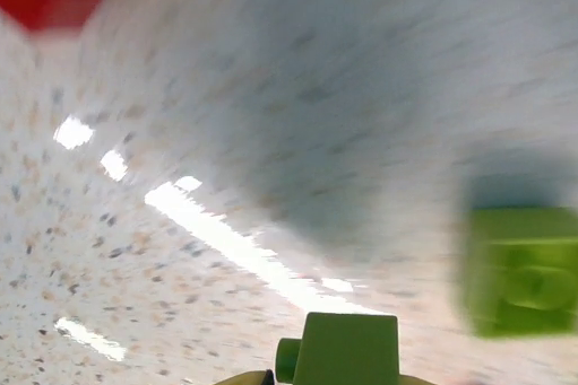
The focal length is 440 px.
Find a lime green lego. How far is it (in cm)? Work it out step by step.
Pixel: (532, 255)
Opposite edges: (534, 208), (534, 334)
Size in pixels = 334 − 208 = 126 px
Physical size ≈ 3.5 cm
Distance from the camera = focal length × physical size / size in pixels = 440 × 3.5 / 126 = 12.2 cm
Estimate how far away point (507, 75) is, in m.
0.11
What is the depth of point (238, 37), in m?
0.10
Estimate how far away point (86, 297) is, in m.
0.14
